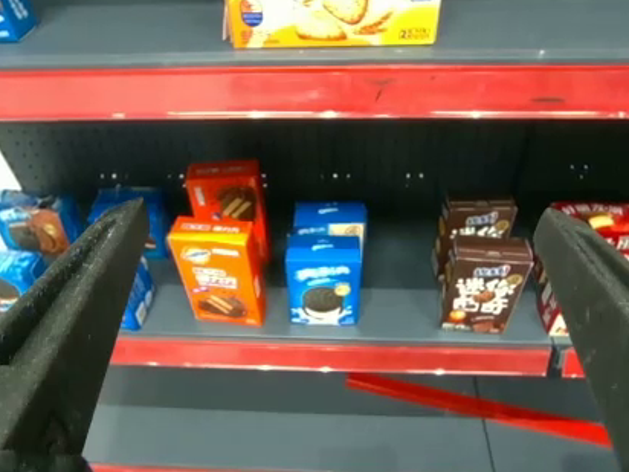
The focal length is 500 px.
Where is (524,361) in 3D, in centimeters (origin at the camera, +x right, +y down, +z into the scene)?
(27.7, 16.7, 67.6)

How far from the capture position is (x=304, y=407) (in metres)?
0.98

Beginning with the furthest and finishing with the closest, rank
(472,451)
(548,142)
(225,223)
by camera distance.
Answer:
1. (472,451)
2. (548,142)
3. (225,223)

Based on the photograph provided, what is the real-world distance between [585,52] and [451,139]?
1.242 feet

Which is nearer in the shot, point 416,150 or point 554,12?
point 554,12

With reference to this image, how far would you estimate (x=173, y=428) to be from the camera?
0.95m

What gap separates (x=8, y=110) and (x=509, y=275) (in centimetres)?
54.0

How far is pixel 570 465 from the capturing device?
3.052ft

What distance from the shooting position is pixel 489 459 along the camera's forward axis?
0.93m

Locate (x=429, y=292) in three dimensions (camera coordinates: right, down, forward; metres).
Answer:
(0.162, 0.081, 0.725)

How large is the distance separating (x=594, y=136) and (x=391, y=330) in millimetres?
410

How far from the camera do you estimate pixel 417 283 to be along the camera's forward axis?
0.74 meters

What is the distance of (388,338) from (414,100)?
1.206 feet

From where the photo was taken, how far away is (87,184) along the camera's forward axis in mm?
857

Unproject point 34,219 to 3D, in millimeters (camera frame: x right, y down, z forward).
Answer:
(-424, -25, 751)

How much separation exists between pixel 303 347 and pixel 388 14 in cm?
43.0

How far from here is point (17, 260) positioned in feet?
2.22

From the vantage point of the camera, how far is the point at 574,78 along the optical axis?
38.4cm

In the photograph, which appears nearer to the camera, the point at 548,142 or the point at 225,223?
the point at 225,223

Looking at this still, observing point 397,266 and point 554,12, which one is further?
point 397,266

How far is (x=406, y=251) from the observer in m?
0.78

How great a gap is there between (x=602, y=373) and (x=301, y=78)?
1.084 ft

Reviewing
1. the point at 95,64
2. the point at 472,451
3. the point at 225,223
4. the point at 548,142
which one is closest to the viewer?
the point at 95,64
